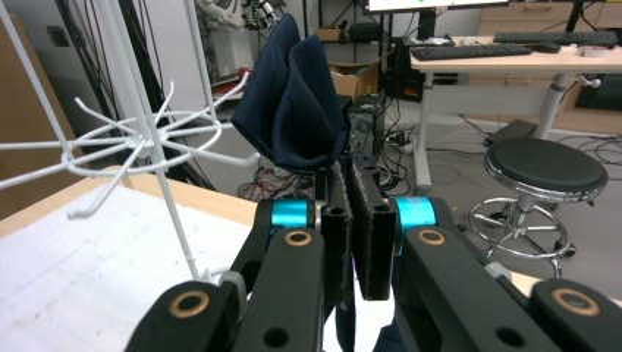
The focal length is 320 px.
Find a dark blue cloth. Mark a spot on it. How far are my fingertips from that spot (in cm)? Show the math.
Where the fingertips would meet: pixel (335, 200), depth ≈ 11.2 cm
Dark blue cloth: pixel (294, 103), depth ≈ 11.3 cm
Ahead = object depth − fingertip depth = 11.3 − 11.2 = 0.1 cm
Right of the fingertips ≈ -1.5 cm
Down from the fingertips ≈ -3.4 cm
Total distance = √(ahead² + right² + down²) = √(0.1² + (-1.5)² + (-3.4)²) = 3.7 cm
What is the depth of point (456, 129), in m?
2.242
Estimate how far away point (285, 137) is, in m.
0.117
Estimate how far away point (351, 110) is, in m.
1.708
